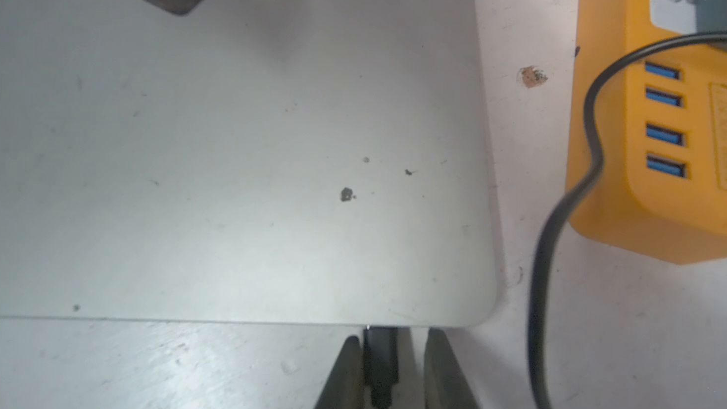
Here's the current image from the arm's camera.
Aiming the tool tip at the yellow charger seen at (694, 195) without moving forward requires 8.1 centimeters right and 4.0 centimeters up.
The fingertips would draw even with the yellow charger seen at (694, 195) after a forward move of 1.4 centimeters.
